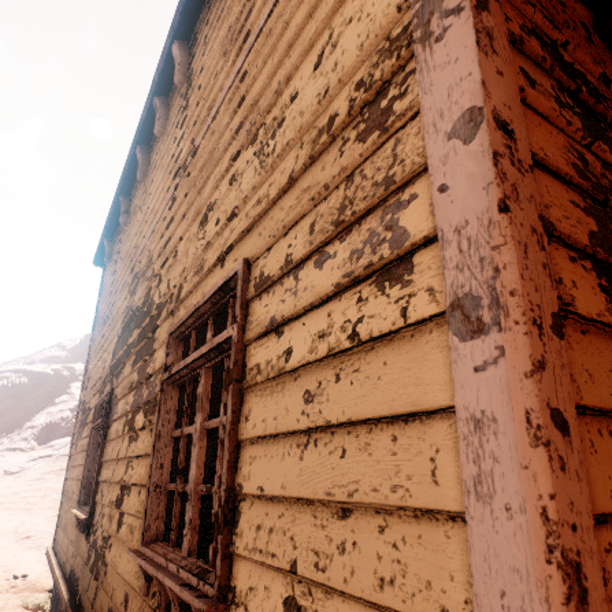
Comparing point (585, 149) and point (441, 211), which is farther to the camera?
point (585, 149)

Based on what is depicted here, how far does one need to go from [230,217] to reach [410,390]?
6.05 feet

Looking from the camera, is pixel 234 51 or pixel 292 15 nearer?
pixel 292 15

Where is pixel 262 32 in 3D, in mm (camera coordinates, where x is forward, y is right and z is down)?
(2800, -271, -1687)

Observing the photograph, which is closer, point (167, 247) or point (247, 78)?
point (247, 78)

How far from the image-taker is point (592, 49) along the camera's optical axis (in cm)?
167

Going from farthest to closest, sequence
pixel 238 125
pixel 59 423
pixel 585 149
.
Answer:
pixel 59 423, pixel 238 125, pixel 585 149

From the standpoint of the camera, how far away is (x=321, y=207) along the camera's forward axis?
166 cm

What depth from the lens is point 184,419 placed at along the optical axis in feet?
9.11

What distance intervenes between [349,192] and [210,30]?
3.90m

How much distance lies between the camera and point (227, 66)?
3.42 m

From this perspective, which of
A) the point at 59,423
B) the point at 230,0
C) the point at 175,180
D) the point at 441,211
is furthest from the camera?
the point at 59,423

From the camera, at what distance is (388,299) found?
1.20 meters

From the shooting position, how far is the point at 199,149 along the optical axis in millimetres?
3725

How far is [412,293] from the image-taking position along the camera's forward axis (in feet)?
3.66

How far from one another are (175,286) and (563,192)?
2.90m

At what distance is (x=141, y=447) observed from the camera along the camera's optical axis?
341cm

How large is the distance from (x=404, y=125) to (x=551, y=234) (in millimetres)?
534

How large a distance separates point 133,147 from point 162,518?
579cm

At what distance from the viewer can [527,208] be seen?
99cm

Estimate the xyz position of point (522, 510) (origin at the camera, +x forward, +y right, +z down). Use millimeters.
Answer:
(737, 374, 354)

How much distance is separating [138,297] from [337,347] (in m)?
4.14

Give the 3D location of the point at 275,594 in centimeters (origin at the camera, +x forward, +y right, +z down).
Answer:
(137, -10, 94)
